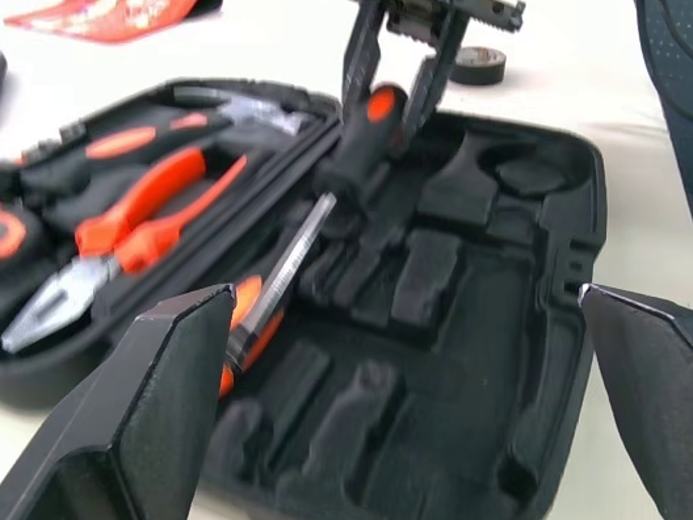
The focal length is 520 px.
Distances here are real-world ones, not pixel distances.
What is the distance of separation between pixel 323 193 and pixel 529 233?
0.314 ft

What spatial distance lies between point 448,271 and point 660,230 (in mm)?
133

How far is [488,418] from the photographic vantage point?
159 millimetres

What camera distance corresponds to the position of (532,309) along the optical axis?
0.19 meters

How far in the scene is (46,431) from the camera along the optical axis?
62mm

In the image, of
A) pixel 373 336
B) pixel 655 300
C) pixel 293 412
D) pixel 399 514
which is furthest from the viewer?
pixel 373 336

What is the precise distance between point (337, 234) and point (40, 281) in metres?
0.12

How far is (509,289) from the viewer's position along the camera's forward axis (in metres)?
0.20

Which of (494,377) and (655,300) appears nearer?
(655,300)

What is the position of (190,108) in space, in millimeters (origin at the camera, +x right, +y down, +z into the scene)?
(-103, -101, 352)

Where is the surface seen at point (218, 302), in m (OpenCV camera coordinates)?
(-0.024, 0.008, 0.097)

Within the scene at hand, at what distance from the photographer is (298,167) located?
26.2 cm

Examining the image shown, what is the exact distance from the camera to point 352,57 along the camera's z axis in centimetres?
26.1

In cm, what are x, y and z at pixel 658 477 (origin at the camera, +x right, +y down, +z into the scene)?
(4.6, 3.2, 7.3)

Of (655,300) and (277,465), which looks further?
(277,465)

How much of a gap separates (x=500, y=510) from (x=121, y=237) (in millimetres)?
183

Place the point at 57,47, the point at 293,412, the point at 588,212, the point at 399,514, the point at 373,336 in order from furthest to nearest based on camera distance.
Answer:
the point at 57,47 > the point at 588,212 > the point at 373,336 > the point at 293,412 > the point at 399,514

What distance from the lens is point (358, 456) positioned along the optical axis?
14.6 centimetres

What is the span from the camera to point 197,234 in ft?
0.71

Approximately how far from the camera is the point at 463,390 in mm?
171

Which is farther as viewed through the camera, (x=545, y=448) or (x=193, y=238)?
(x=193, y=238)

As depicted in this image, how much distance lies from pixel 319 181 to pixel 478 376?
12.1 cm

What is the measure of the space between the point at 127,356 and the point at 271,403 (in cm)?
9.6
